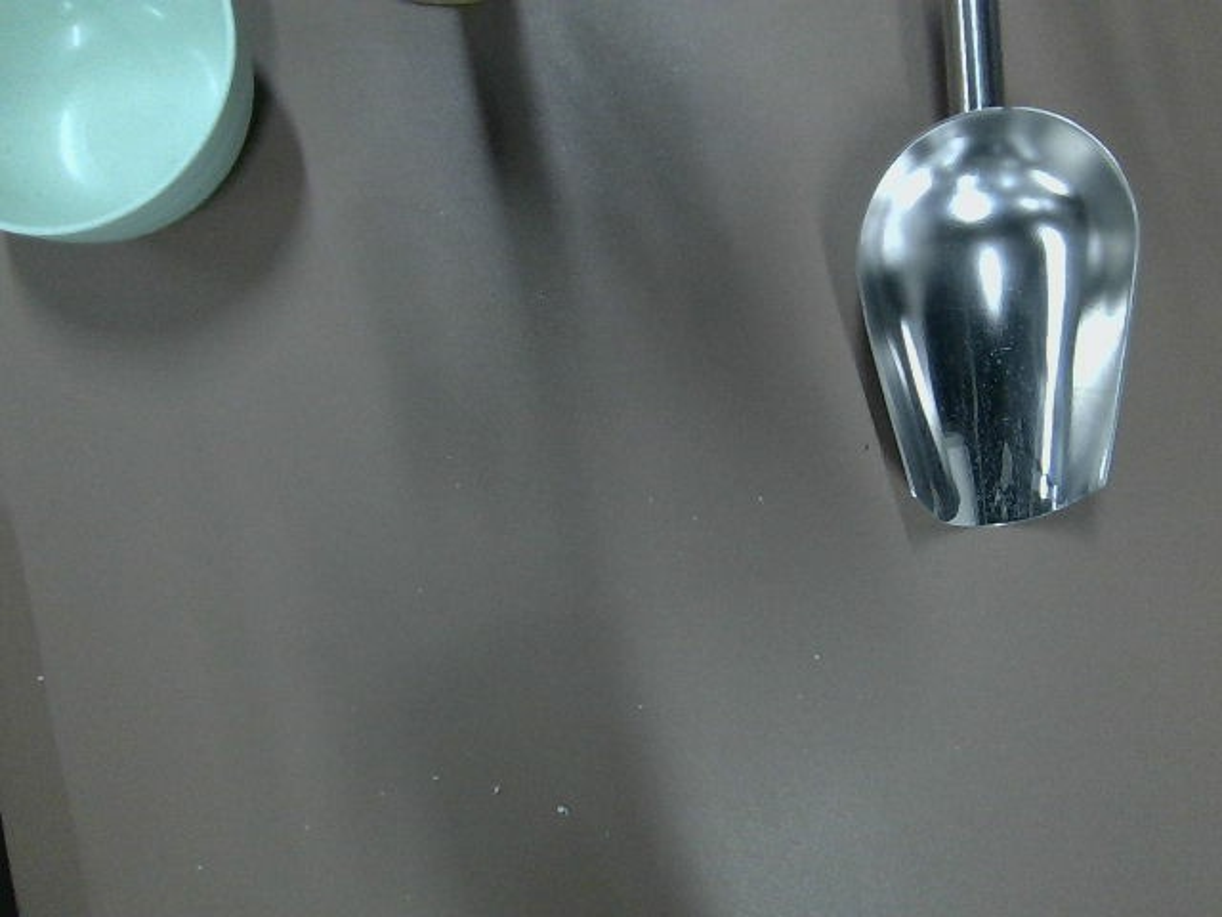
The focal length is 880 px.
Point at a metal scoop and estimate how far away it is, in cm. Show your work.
Position in the image: (997, 316)
Endpoints: (858, 263), (1137, 263)
Apparent span = 1137 − 858 = 279 px
Actual span ≈ 9.4 cm
Distance from the camera = focal length × actual span ÷ apparent span = 880 × 9.4 ÷ 279 = 29.6 cm
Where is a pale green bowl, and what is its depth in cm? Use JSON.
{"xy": [96, 98], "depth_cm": 37.4}
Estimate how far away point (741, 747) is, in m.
0.34
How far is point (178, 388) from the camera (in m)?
0.37
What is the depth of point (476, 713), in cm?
34.6
